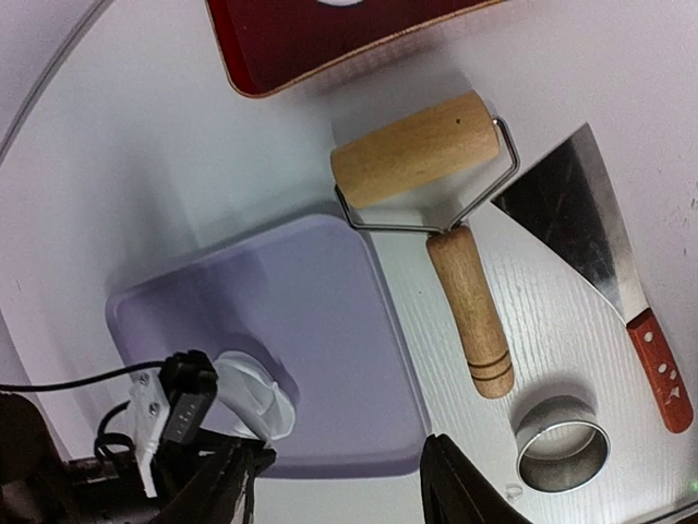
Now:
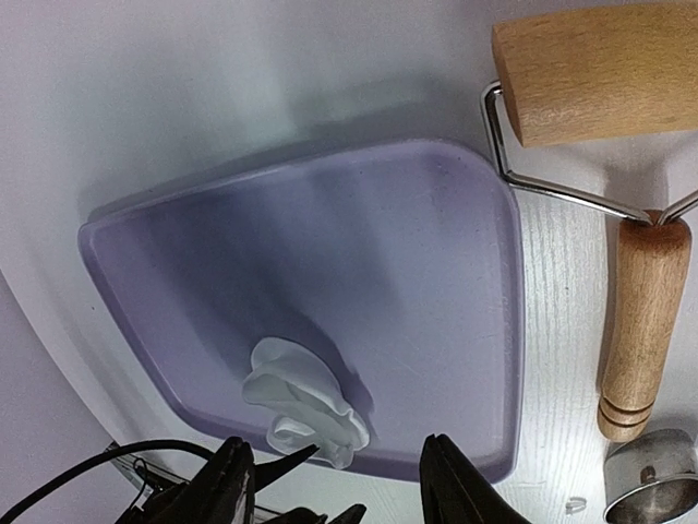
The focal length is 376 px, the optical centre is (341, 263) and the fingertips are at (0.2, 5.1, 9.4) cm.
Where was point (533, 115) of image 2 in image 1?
[347, 189]
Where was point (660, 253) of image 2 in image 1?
[442, 244]
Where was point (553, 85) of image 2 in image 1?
[352, 173]
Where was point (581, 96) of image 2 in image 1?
[367, 174]
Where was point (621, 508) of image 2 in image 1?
[532, 458]
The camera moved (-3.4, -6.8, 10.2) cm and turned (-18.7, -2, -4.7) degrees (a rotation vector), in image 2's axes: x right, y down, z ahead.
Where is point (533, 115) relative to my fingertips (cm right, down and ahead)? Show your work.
In image 1: (347, 189)
Lens distortion: too large to triangulate
Depth ≈ 8.4 cm
Right of the camera ≈ 5.0 cm
Down from the camera ≈ -3.9 cm
From the fingertips = (right, down, depth) - fingertips = (5.0, -3.9, 8.4) - (0.2, 5.1, 9.4) = (4.8, -9.0, -1.0) cm
Between the fingers? no
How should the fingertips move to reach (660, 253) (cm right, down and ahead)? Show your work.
In image 1: (442, 244)
Lens distortion: too large to triangulate
Depth ≈ 9.0 cm
Right of the camera ≈ 10.2 cm
Down from the camera ≈ -0.3 cm
From the fingertips = (right, down, depth) - fingertips = (10.2, -0.3, 9.0) - (0.2, 5.1, 9.4) = (10.0, -5.4, -0.4) cm
Between the fingers? no
